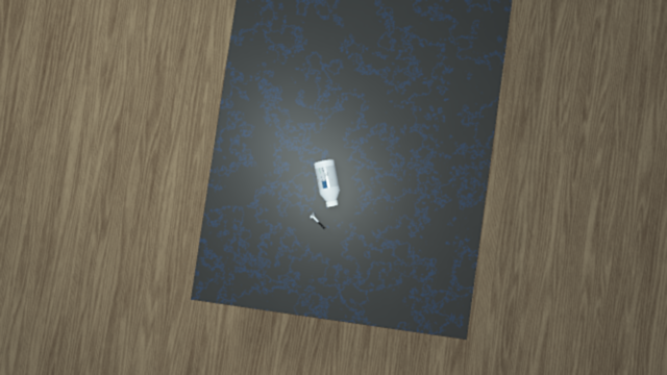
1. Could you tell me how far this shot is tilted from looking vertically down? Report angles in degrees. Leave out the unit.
1
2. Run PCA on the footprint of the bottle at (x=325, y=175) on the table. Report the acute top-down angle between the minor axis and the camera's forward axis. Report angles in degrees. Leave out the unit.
79
